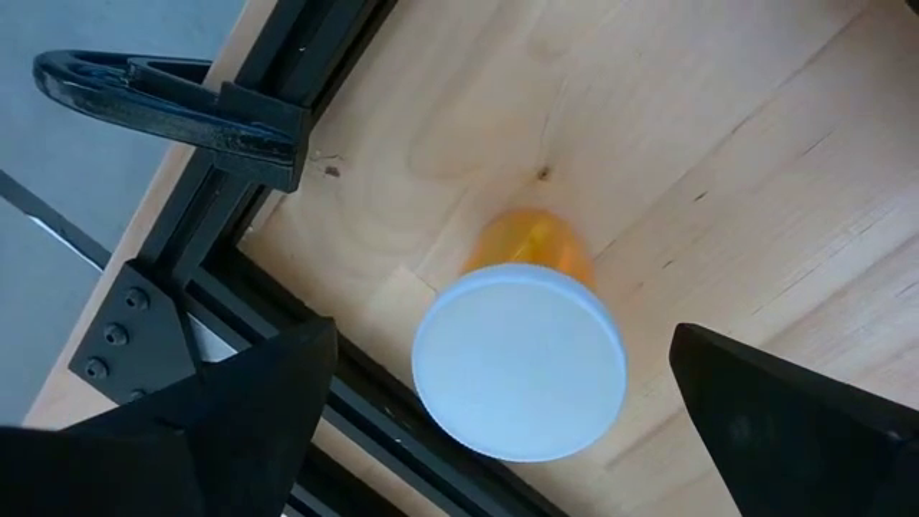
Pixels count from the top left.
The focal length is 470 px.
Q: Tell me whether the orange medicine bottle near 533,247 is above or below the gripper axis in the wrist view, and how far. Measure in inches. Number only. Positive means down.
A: -0.5
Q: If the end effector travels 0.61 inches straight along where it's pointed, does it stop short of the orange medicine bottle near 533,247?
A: yes
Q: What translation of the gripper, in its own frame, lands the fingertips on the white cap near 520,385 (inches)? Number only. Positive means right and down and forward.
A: (0.1, 0.1, -0.6)
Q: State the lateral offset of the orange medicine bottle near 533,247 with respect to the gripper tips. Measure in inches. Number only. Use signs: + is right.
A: 0.4
